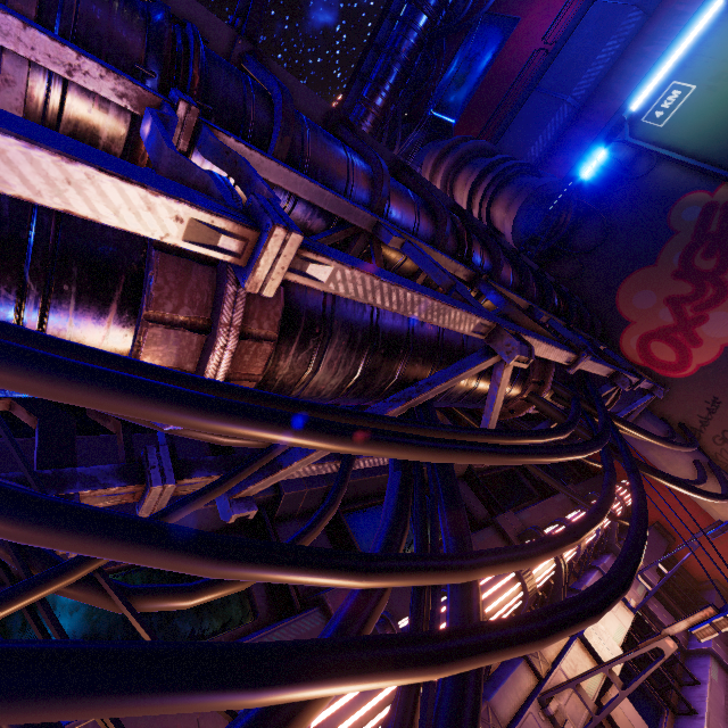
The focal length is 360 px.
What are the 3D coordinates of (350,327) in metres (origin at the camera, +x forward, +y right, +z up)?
(2.81, -0.10, 0.29)

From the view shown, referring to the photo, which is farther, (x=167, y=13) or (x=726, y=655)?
(x=726, y=655)

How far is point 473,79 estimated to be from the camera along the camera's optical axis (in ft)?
107

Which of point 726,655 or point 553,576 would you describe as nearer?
point 553,576

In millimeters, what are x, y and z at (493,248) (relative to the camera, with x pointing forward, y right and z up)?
(7336, 2602, 2327)

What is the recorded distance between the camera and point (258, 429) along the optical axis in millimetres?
1315

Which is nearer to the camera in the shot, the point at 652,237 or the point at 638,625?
the point at 638,625

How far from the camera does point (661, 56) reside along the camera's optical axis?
1575 cm

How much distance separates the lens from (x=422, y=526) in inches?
83.0

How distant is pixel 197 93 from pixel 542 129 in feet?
68.1

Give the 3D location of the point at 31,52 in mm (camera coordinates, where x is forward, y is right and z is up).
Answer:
(2367, -2164, 2023)

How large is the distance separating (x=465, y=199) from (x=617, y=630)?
1487 cm

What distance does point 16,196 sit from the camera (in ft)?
3.85

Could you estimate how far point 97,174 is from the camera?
1.23m

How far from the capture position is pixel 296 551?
136 centimetres

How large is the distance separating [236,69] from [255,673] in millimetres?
4899

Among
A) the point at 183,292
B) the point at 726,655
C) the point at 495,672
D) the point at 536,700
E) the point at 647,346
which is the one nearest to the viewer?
the point at 183,292

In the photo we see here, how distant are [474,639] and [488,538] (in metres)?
7.45

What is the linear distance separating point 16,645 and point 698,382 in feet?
54.9

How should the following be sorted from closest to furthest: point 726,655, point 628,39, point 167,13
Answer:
point 167,13 → point 726,655 → point 628,39

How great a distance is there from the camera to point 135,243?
1.79 metres

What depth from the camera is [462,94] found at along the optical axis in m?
33.4

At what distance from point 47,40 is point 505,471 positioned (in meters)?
13.3
